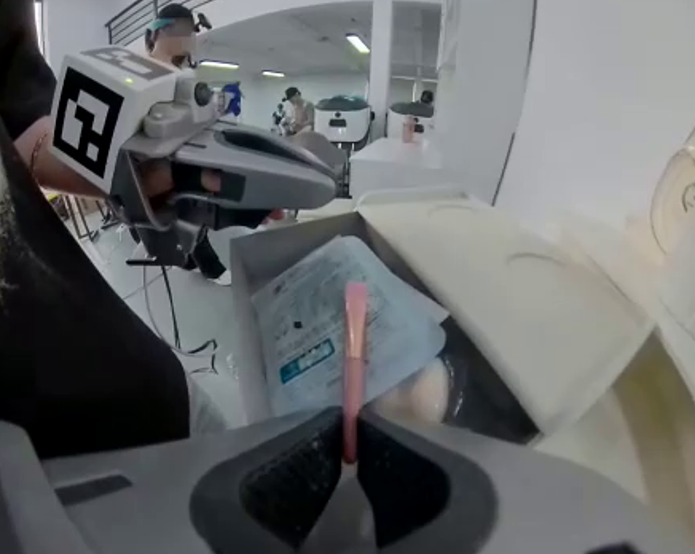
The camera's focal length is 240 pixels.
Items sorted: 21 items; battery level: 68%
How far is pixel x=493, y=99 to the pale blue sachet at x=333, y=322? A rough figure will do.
Around 96 cm.
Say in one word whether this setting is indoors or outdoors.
Indoors
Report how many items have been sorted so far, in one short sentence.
21 items have been sorted.
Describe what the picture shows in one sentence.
A gripper holds a slim pink tool over an open box containing a pale blue packet, with another hand-held gripper and people in a bright white room behind.
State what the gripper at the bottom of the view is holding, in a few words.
A slim pink brush-like tool
